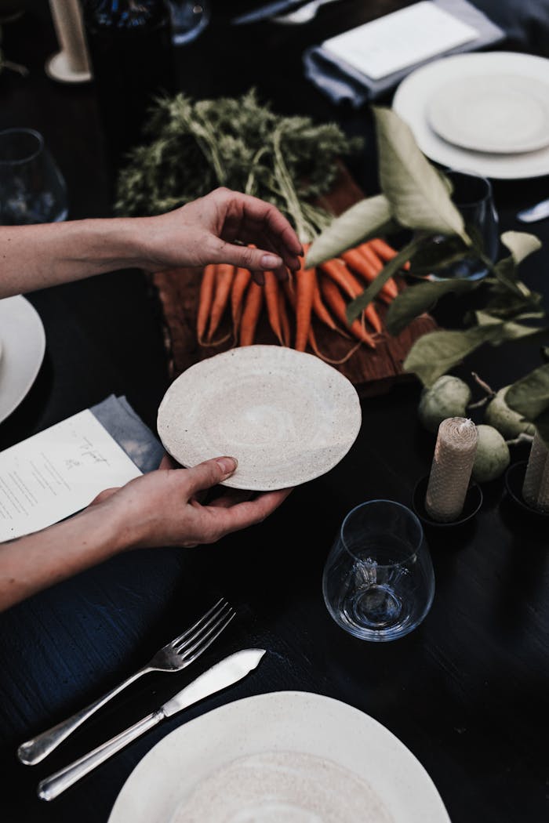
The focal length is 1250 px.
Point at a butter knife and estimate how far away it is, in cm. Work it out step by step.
Position in the image: (169, 708)
Edges: (38, 795), (263, 648)
Apparent size = √((263 - 38)² + (795 - 648)²) = 269 px
Physical size ≈ 19.7 cm
Distance from the camera = focal length · physical size / apparent size = 1250 · 19.7 / 269 = 91.5 cm
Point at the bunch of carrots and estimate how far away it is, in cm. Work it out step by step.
Position in the image: (296, 300)
Edges: (198, 313), (396, 285)
Apparent size = √((396 - 198)² + (313 - 285)²) = 200 px
Physical size ≈ 19.4 cm
Distance from the camera = focal length · physical size / apparent size = 1250 · 19.4 / 200 = 121.2 cm
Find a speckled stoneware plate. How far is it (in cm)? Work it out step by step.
Position in the image: (261, 415)
Edges: (159, 411), (360, 420)
Apparent size = √((360 - 159)² + (420 - 411)²) = 201 px
Physical size ≈ 17.0 cm
Distance from the camera = focal length · physical size / apparent size = 1250 · 17.0 / 201 = 105.7 cm
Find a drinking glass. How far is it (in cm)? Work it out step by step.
Position in the image: (379, 573)
Edges: (376, 640), (383, 500)
Apparent size = √((383 - 376)² + (640 - 500)²) = 140 px
Physical size ≈ 10.6 cm
Distance from the camera = focal length · physical size / apparent size = 1250 · 10.6 / 140 = 94.6 cm
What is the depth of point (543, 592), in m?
0.98
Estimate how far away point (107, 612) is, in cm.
98.6
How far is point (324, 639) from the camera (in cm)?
96.2
